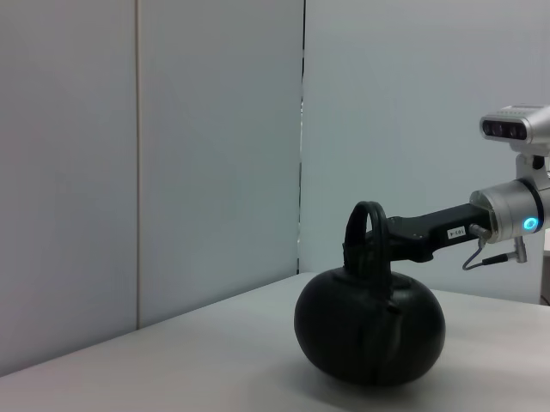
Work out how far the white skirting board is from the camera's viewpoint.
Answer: No white skirting board visible
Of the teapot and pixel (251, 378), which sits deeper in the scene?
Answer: Pixel (251, 378)
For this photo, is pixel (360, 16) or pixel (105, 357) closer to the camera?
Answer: Pixel (105, 357)
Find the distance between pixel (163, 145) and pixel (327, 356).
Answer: 348 millimeters
